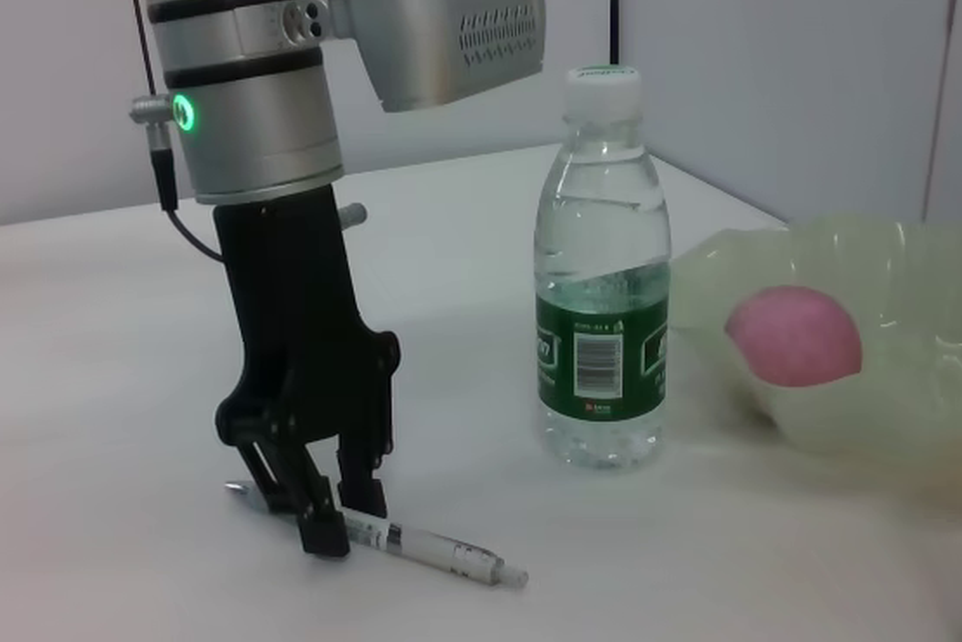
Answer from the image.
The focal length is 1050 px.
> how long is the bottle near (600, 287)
18.2 cm.
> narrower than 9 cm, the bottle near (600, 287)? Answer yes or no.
Yes.
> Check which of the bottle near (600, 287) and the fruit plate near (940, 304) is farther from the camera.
The fruit plate.
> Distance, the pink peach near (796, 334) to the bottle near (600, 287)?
11.0 cm.
